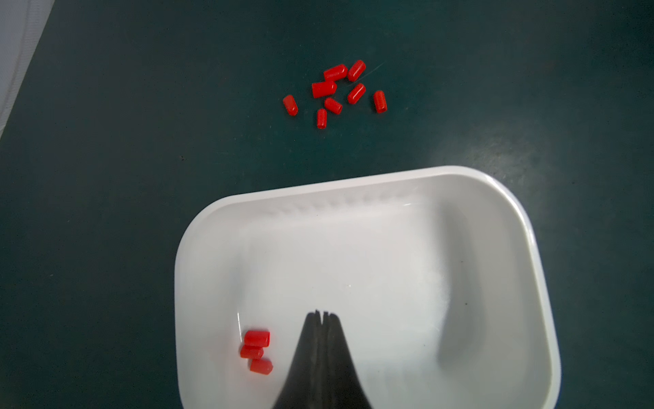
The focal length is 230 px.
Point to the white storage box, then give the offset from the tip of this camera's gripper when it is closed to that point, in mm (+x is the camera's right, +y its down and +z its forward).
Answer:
(353, 181), offset (20, -62, 58)

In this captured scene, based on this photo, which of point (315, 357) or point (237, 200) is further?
point (237, 200)

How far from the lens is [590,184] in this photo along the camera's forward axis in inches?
8.03

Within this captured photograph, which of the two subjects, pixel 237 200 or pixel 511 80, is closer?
pixel 237 200

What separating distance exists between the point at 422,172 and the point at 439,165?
85 millimetres

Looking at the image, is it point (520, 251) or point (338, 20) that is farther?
point (338, 20)

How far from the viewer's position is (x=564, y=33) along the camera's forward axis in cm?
21.9

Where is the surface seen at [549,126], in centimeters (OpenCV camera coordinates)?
(20.9, -6.4, 21.2)

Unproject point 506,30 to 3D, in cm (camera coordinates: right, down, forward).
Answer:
(18.0, -15.6, 22.4)

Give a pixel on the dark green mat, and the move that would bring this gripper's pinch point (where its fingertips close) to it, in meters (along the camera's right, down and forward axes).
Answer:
(106, 177), offset (-0.233, -0.073, 0.149)

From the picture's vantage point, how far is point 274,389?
20.6 cm

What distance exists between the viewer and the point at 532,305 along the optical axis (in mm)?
142

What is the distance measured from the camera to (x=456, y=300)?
203mm

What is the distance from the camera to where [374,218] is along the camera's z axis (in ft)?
0.698

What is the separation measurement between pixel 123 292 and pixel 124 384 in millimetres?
81

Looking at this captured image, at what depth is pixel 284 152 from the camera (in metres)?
0.231

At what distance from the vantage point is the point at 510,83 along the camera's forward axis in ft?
0.718

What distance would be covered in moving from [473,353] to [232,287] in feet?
0.726
